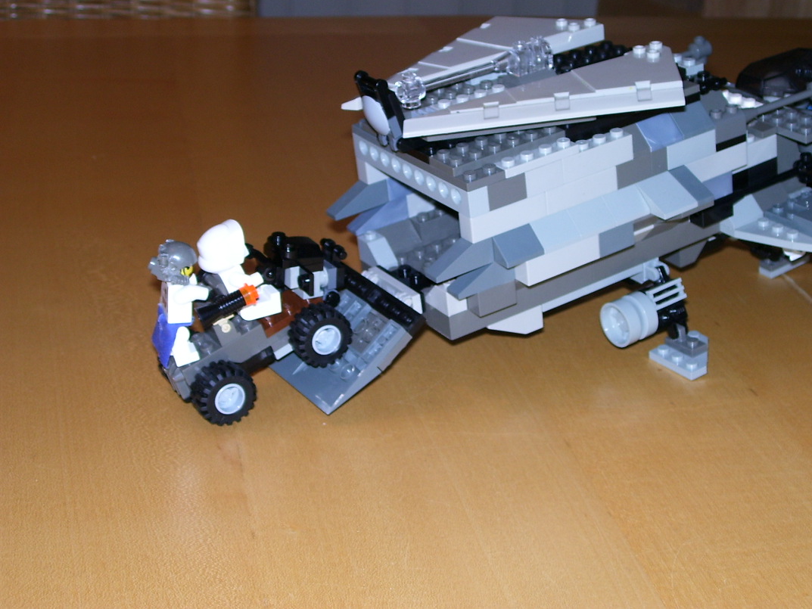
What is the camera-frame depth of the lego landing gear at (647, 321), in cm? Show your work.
Edges: (631, 292), (695, 378)
Physical span across the line of sight ~ 4.1 cm
Span in the image = sqrt((695 - 631)**2 + (378 - 292)**2) = 107 px
Focal length ~ 1470 px
Depth = focal length * physical span / span in the image = 1470 * 4.1 / 107 = 56.3 cm
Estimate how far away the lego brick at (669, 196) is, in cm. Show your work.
Edges: (650, 211), (705, 187)
Physical span across the line of sight ~ 2.2 cm
Span in the image = sqrt((705 - 650)**2 + (211 - 187)**2) = 60 px
Depth = focal length * physical span / span in the image = 1470 * 2.2 / 60 = 53.9 cm
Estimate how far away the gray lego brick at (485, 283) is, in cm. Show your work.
Edges: (448, 291), (512, 269)
Physical span across the line of sight ~ 2.4 cm
Span in the image = sqrt((512 - 448)**2 + (291 - 269)**2) = 68 px
Depth = focal length * physical span / span in the image = 1470 * 2.4 / 68 = 51.9 cm
